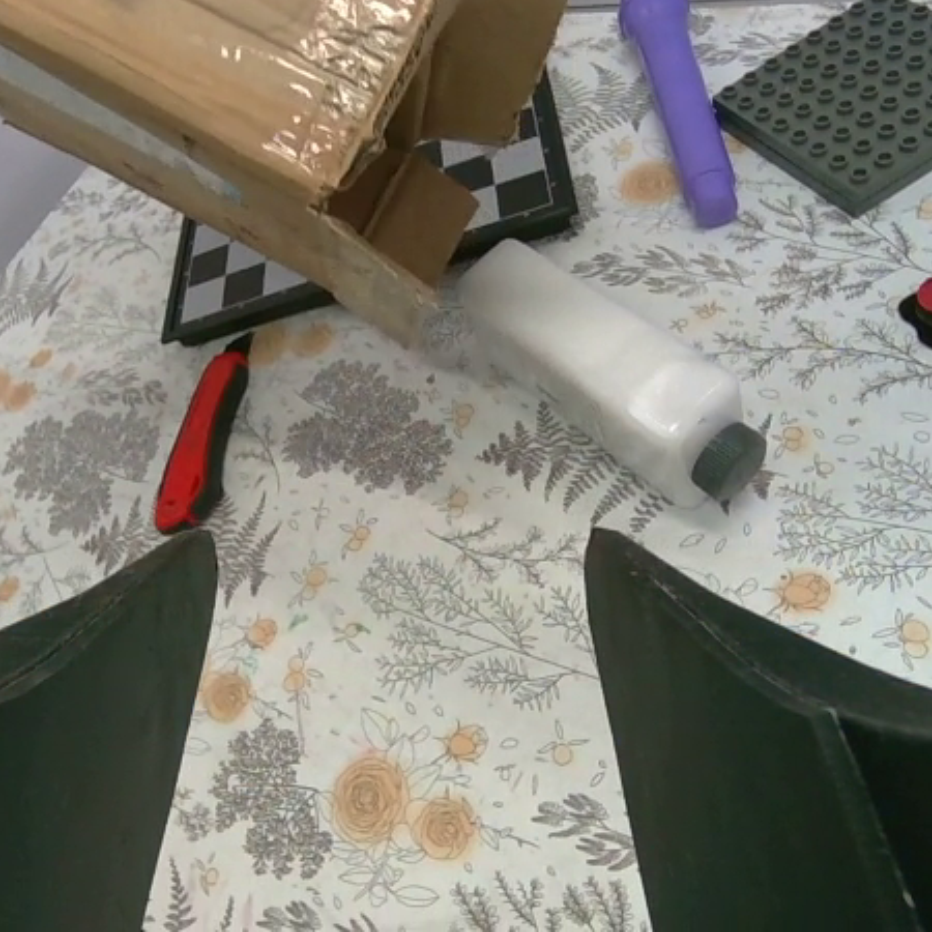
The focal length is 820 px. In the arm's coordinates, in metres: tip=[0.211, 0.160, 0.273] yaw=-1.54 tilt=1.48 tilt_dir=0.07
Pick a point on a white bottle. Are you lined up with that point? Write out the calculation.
White bottle: at (661, 409)
Going straight down, the gripper lands at: (635, 803)
Offset right in the picture ≈ 0.046 m
Offset up in the picture ≈ 0.151 m
Picture right, in the arm's axes = (cos(yaw), sin(yaw)) = (cos(-1.54), sin(-1.54)) = (0.031, -1.000)
Picture up, in the arm's axes = (-sin(yaw), cos(yaw)) = (1.000, 0.031)
Move = offset right × picture right + offset up × picture up = 0.046 × (0.031, -1.000) + 0.151 × (1.000, 0.031) = (0.152, -0.041) m
New position = tip + move = (0.211, 0.160) + (0.152, -0.041) = (0.363, 0.119) m
Distance to move = √(0.152² + (-0.041)²) = 0.157 m
Lined up (within 0.02 m)? 0.157 ≥ 0.02, so no
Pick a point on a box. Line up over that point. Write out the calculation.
Box: at (255, 81)
Going straight down, the gripper lands at: (635, 803)
Offset right in the picture ≈ -0.062 m
Offset up in the picture ≈ 0.205 m
Picture right, in the arm's axes = (cos(yaw), sin(yaw)) = (cos(-1.54), sin(-1.54)) = (0.031, -1.000)
Picture up, in the arm's axes = (-sin(yaw), cos(yaw)) = (1.000, 0.031)
Move = offset right × picture right + offset up × picture up = -0.062 × (0.031, -1.000) + 0.205 × (1.000, 0.031) = (0.203, 0.068) m
New position = tip + move = (0.211, 0.160) + (0.203, 0.068) = (0.414, 0.228) m
Distance to move = √(0.203² + 0.068²) = 0.214 m
Already lined up (within 0.02 m)? 0.214 ≥ 0.02, so no
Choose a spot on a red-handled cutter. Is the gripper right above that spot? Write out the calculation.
Red-handled cutter: at (191, 481)
Going straight down, the gripper lands at: (635, 803)
Offset right in the picture ≈ -0.244 m
Offset up in the picture ≈ 0.206 m
Picture right, in the arm's axes = (cos(yaw), sin(yaw)) = (cos(-1.54), sin(-1.54)) = (0.031, -1.000)
Picture up, in the arm's axes = (-sin(yaw), cos(yaw)) = (1.000, 0.031)
Move = offset right × picture right + offset up × picture up = -0.244 × (0.031, -1.000) + 0.206 × (1.000, 0.031) = (0.198, 0.250) m
New position = tip + move = (0.211, 0.160) + (0.198, 0.250) = (0.409, 0.410) m
Distance to move = √(0.198² + 0.250²) = 0.319 m
Lined up (within 0.02 m)? 0.319 ≥ 0.02, so no
